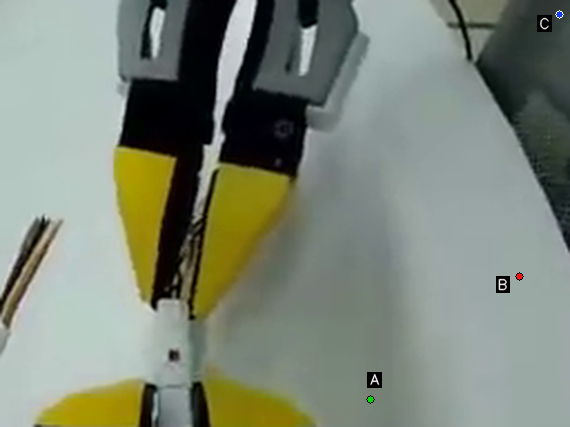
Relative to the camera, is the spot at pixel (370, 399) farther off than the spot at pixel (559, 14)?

No.

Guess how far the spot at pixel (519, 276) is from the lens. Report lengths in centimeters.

19.0 cm.

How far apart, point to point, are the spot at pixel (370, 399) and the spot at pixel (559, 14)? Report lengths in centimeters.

25.6 cm.

